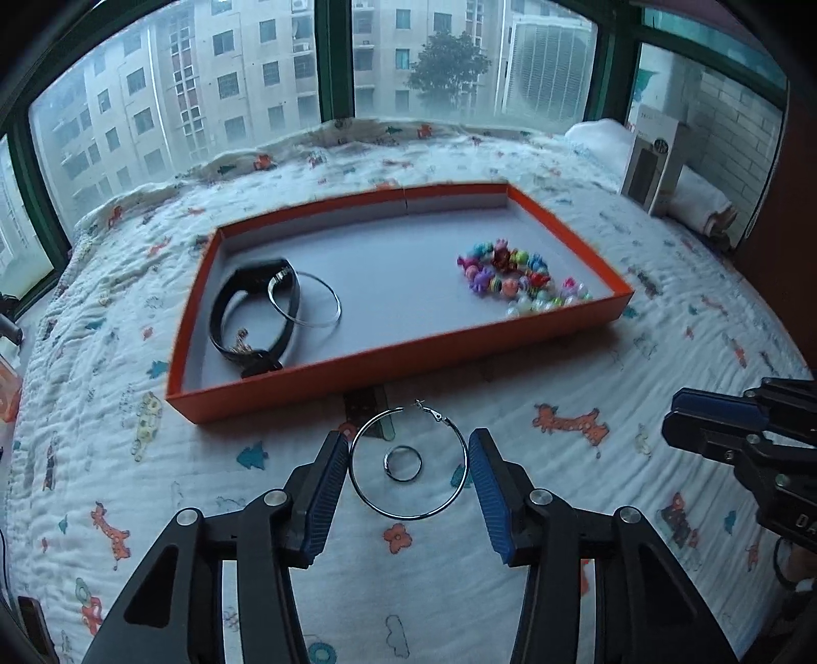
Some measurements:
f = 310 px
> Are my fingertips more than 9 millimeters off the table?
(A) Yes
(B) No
(A)
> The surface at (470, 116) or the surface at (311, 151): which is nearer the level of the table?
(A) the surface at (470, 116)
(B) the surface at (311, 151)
(B)
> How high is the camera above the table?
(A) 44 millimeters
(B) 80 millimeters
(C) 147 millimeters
(C)
